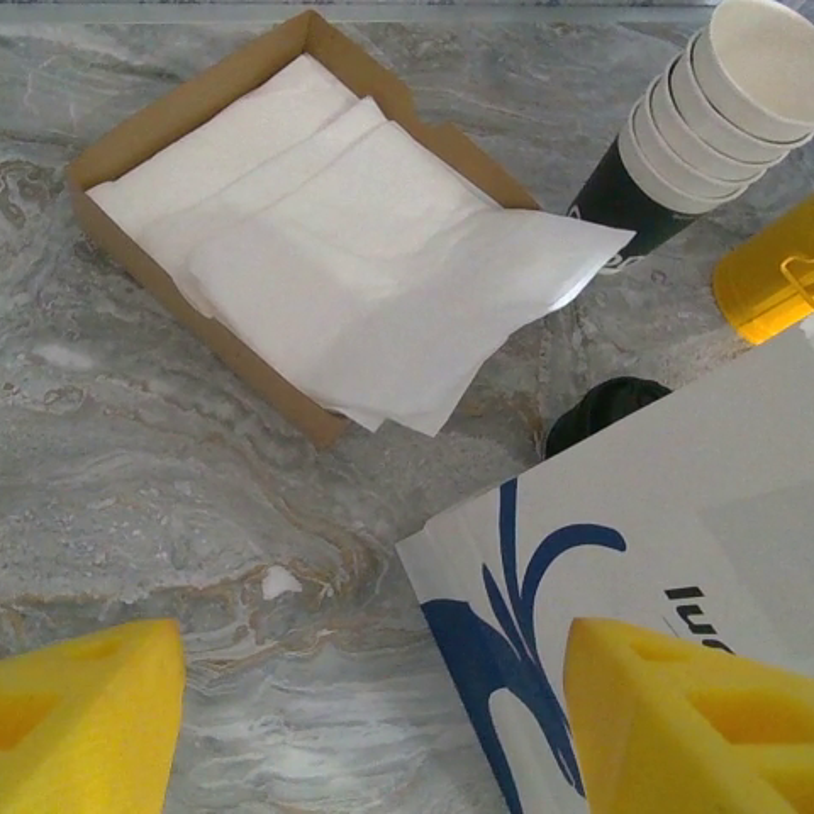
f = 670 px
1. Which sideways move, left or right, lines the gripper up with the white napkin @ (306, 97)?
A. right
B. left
B. left
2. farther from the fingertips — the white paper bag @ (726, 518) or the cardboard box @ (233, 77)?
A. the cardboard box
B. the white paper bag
A. the cardboard box
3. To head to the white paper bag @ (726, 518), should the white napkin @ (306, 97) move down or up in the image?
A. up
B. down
B. down
